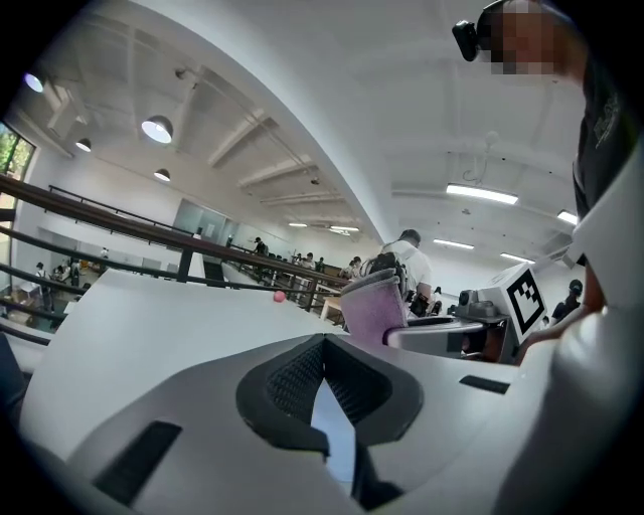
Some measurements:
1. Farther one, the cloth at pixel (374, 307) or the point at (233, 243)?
The point at (233, 243) is farther.
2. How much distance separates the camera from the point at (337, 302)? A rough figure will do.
Its depth is about 1.7 m.
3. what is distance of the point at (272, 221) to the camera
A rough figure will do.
It's about 6.4 m away.
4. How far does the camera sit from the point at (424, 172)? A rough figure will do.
Roughly 2.7 m from the viewpoint.
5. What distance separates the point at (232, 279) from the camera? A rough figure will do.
That's 4.8 m.
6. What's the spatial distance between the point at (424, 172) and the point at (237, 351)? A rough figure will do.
My estimate is 4.0 m.
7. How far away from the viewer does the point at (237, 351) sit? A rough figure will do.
About 0.4 m.
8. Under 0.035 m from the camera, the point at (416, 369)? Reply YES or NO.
NO.
